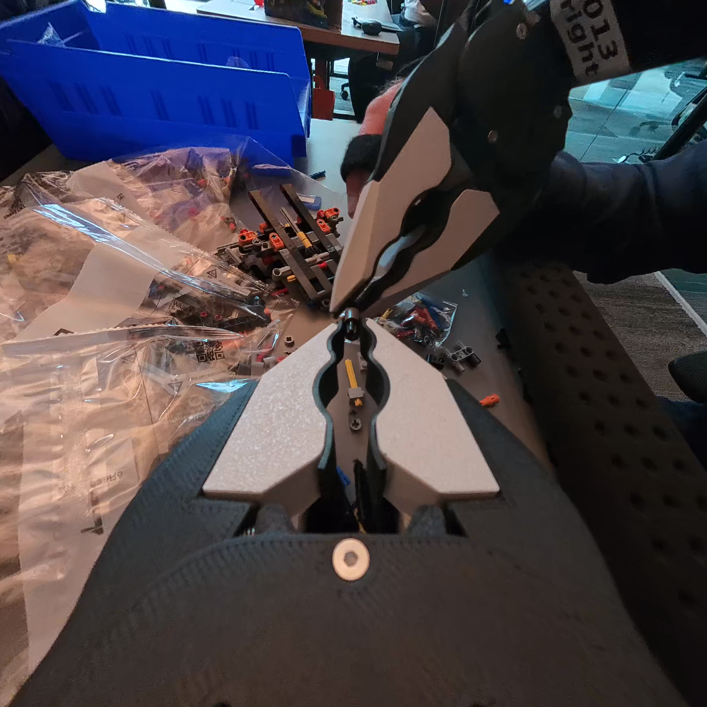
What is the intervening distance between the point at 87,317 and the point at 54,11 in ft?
1.41

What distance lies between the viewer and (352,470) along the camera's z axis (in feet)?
0.61

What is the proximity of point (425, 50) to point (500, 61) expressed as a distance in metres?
1.80

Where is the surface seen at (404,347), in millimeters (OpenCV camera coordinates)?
(19, -2, 111)

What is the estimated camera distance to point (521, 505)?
0.06 meters

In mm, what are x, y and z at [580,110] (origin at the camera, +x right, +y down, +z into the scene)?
(2338, -2497, 3050)

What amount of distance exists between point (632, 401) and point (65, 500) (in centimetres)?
33.7

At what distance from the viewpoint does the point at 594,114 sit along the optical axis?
301.6cm

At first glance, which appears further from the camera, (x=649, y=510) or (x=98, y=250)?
(x=98, y=250)

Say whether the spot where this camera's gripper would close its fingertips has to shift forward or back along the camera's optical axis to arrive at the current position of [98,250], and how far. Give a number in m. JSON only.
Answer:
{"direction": "forward", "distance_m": 0.050}

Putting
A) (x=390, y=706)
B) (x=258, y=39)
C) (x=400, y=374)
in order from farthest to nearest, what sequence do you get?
(x=258, y=39)
(x=400, y=374)
(x=390, y=706)

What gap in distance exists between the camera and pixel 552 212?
259 millimetres

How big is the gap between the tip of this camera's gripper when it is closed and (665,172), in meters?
0.33

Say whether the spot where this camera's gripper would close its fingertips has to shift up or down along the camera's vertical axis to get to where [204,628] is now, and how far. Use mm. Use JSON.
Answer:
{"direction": "down", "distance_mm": 54}

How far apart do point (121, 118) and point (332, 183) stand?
0.762 ft

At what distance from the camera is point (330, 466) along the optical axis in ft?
0.24

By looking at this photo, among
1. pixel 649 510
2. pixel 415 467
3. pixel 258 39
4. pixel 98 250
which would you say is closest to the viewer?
pixel 415 467

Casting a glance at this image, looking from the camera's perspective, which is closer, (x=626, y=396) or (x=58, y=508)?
(x=58, y=508)

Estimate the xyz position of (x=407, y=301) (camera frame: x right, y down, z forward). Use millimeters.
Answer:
(49, -48, 271)

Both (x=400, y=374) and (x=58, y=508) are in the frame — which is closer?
(x=400, y=374)

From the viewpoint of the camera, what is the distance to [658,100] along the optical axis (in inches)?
116.33

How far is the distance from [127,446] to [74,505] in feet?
0.10

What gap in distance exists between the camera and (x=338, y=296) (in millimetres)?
151

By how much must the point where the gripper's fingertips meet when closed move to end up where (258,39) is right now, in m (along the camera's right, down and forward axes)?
(-0.131, -0.415, 0.255)

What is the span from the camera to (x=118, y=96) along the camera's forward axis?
0.980ft

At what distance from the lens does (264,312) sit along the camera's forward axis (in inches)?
9.35

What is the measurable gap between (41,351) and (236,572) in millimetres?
180
